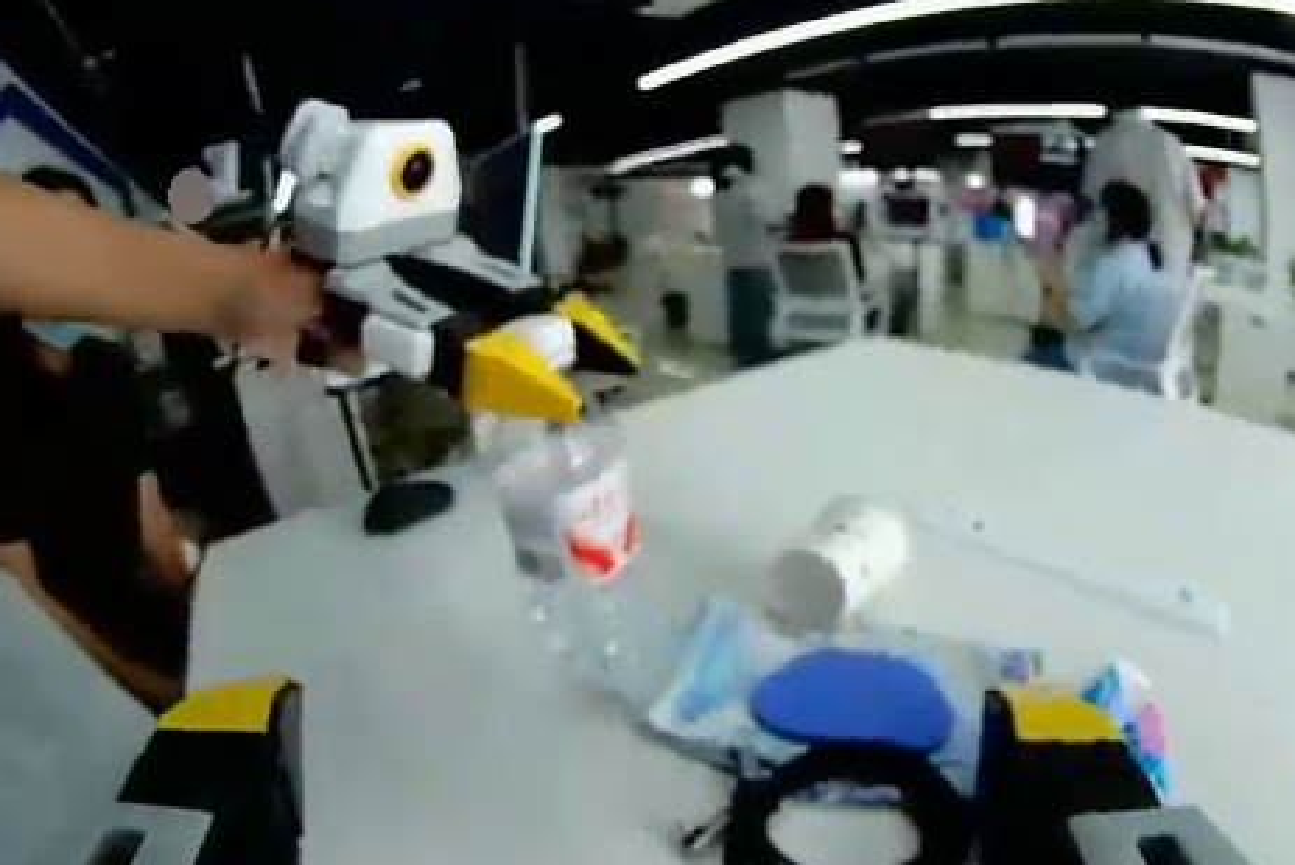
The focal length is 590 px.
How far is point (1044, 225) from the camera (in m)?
2.55
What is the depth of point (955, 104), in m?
4.23
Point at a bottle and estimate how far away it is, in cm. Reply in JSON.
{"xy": [563, 477], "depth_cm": 24.2}
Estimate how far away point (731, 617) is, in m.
0.35
